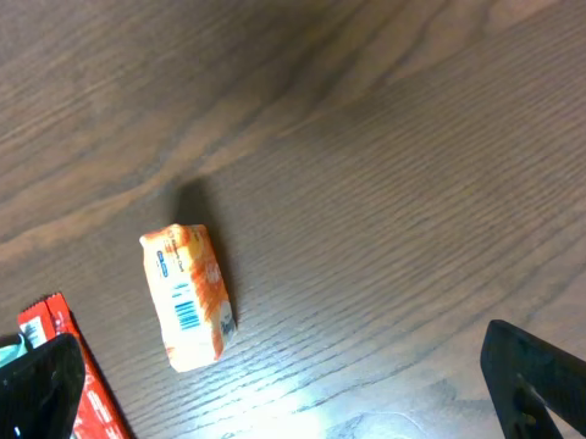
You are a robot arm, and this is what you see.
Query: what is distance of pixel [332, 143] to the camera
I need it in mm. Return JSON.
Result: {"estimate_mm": 253}
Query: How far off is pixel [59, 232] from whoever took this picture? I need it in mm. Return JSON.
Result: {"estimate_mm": 258}
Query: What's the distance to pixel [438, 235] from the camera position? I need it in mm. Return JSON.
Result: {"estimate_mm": 250}
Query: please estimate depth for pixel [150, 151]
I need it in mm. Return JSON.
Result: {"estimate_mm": 257}
